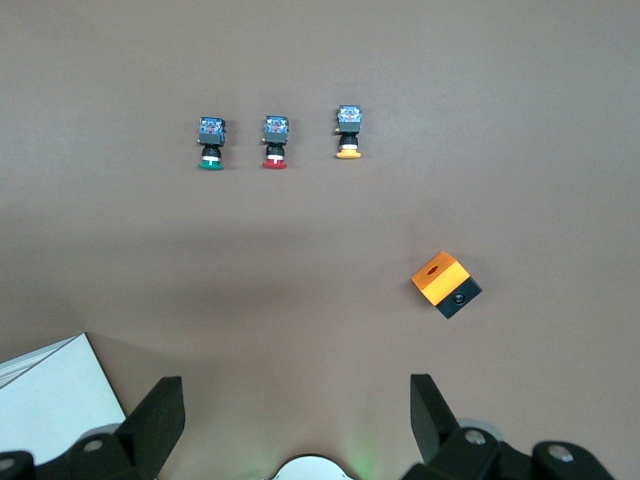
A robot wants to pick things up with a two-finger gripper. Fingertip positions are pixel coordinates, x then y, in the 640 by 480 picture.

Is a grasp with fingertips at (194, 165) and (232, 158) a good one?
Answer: Yes

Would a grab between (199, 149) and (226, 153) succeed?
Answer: Yes

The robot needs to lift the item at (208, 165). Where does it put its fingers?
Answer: [[197, 142], [232, 146]]

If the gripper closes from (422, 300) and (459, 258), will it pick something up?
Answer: Yes

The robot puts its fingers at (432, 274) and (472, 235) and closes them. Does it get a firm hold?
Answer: No

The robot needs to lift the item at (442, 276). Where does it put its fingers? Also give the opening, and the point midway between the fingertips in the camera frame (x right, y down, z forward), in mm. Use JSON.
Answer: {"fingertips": [[425, 303], [467, 266]], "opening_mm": 90, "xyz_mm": [199, 70, 621]}

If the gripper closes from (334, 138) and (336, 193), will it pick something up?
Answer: No

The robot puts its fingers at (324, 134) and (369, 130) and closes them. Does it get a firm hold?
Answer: Yes

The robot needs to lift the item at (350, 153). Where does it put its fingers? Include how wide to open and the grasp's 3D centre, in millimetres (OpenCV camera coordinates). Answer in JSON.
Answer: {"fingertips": [[328, 132], [364, 132]], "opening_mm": 57, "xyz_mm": [39, -173, 614]}

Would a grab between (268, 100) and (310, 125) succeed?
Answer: No

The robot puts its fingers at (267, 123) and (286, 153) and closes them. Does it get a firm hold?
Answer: No

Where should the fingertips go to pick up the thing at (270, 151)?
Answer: [[259, 141], [294, 144]]

